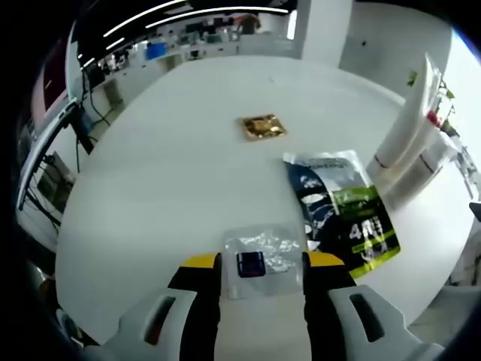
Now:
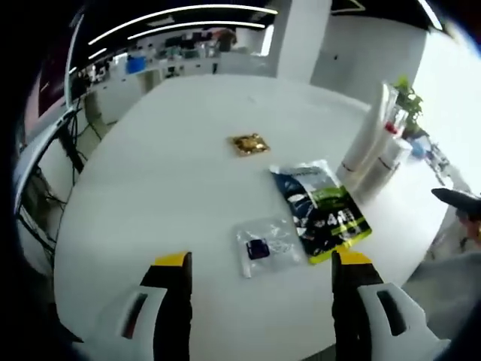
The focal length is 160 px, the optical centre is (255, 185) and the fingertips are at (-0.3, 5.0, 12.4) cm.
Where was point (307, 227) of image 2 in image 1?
[321, 240]
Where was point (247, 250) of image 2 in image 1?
[237, 264]
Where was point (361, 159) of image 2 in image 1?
[398, 154]
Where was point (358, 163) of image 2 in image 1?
[395, 159]
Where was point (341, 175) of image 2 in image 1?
[372, 172]
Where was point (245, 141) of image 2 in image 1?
[257, 122]
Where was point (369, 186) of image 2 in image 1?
[405, 191]
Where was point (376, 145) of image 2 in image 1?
[416, 139]
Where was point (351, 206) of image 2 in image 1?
[381, 214]
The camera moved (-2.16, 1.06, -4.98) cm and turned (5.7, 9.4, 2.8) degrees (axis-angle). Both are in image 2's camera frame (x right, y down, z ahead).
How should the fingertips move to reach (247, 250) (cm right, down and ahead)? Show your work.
Match in image 1: (237, 264)
Lens distortion: too large to triangulate
Depth by eye: about 16.0 cm
Right of the camera: about -0.9 cm
Down from the camera: about 6.9 cm
Offset = (right, down, depth) - fingertips = (-0.9, 6.9, 16.0) - (-0.3, 5.0, 12.4) = (-0.6, 1.9, 3.6) cm
Between the fingers? no
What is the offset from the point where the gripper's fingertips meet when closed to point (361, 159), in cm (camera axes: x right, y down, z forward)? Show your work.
Match in image 1: (398, 154)
Lens distortion: too large to triangulate
Depth by eye: about 20.9 cm
Right of the camera: about 16.5 cm
Down from the camera: about -4.1 cm
Offset = (right, down, depth) - fingertips = (16.5, -4.1, 20.9) - (-0.3, 5.0, 12.4) = (16.8, -9.1, 8.5) cm
Between the fingers? no
